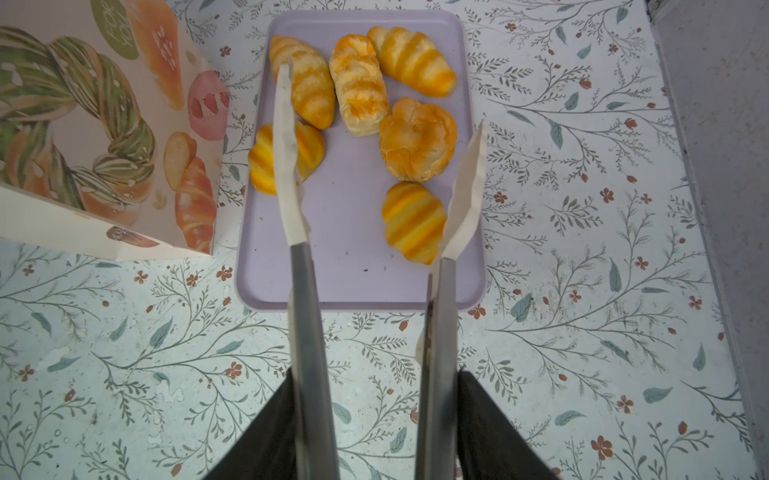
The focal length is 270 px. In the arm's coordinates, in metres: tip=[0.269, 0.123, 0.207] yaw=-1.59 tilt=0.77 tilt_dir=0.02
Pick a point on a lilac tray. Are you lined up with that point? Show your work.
Lilac tray: pixel (367, 277)
Going straight down, the gripper lands at: (386, 344)
Offset right in the image ~ -0.021 m
Offset up in the image ~ 0.065 m
Image right, in the arm's axes = (cos(yaw), sin(yaw)) = (cos(-1.59), sin(-1.59)) = (-0.019, -1.000)
Image up, in the arm's axes = (-sin(yaw), cos(yaw)) = (1.000, -0.019)
Move = offset right * image right + offset up * image up = -0.021 * (-0.019, -1.000) + 0.065 * (1.000, -0.019) = (0.065, 0.020) m
New position = tip + move = (0.269, 0.123) + (0.065, 0.020) = (0.334, 0.143) m
Distance to move = sqrt(0.065**2 + 0.020**2) = 0.068 m
Lined up (within 0.02 m)? 0.068 >= 0.02, so no
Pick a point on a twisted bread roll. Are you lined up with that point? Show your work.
Twisted bread roll: pixel (353, 64)
Going straight down, the gripper lands at: (386, 344)
Offset right in the image ~ -0.034 m
Offset up in the image ~ 0.284 m
Image right, in the arm's axes = (cos(yaw), sin(yaw)) = (cos(-1.59), sin(-1.59)) = (-0.019, -1.000)
Image up, in the arm's axes = (-sin(yaw), cos(yaw)) = (1.000, -0.019)
Move = offset right * image right + offset up * image up = -0.034 * (-0.019, -1.000) + 0.284 * (1.000, -0.019) = (0.285, 0.029) m
New position = tip + move = (0.269, 0.123) + (0.285, 0.029) = (0.554, 0.152) m
Distance to move = sqrt(0.285**2 + 0.029**2) = 0.286 m
Lined up (within 0.02 m)? 0.286 >= 0.02, so no
